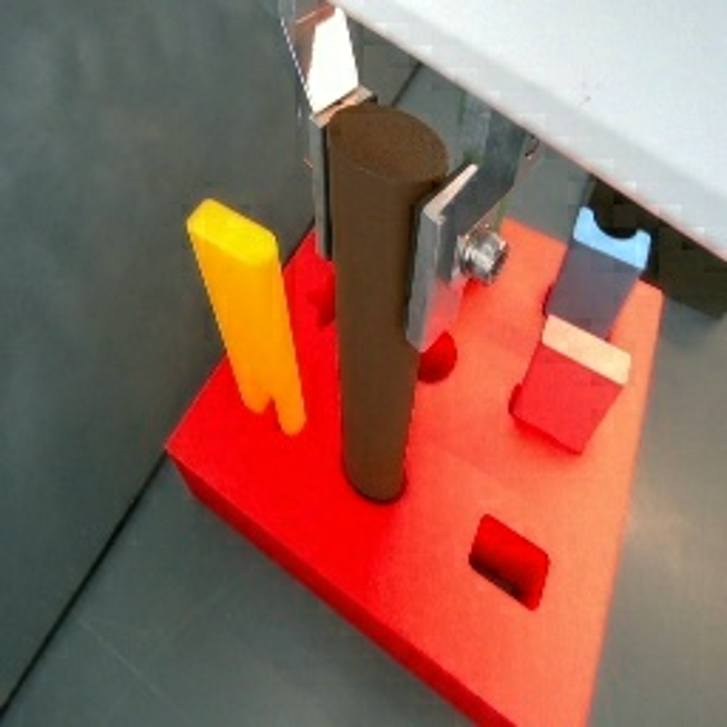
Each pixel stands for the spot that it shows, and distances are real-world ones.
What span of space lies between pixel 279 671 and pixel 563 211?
0.363 m

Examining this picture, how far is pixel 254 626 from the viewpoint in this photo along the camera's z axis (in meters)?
0.253

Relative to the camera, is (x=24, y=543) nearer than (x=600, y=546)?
No

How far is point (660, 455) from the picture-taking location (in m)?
0.294

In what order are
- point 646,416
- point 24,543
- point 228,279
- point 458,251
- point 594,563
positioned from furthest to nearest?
point 646,416
point 24,543
point 594,563
point 228,279
point 458,251

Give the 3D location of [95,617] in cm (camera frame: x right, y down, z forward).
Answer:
(-15.2, 11.0, 25.7)

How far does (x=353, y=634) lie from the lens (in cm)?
25.0

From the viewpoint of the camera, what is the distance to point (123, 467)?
0.279m

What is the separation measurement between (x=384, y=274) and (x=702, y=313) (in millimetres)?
335

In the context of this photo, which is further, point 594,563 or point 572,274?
point 572,274

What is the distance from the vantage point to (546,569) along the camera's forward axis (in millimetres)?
218

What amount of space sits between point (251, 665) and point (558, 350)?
204mm

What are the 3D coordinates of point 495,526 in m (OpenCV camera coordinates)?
(0.073, 0.063, 0.232)

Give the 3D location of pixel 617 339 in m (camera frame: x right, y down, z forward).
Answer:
(0.164, -0.013, 0.275)

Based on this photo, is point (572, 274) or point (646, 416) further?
point (646, 416)

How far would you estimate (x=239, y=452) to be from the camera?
247 mm

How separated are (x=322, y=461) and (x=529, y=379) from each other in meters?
0.114

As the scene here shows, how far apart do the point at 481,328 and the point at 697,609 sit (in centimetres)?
17.1

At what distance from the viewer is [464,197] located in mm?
113

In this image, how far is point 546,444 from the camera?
245 mm

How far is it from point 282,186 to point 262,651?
26.5 cm

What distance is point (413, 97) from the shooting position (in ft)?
1.599

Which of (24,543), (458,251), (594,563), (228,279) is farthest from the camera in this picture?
(24,543)
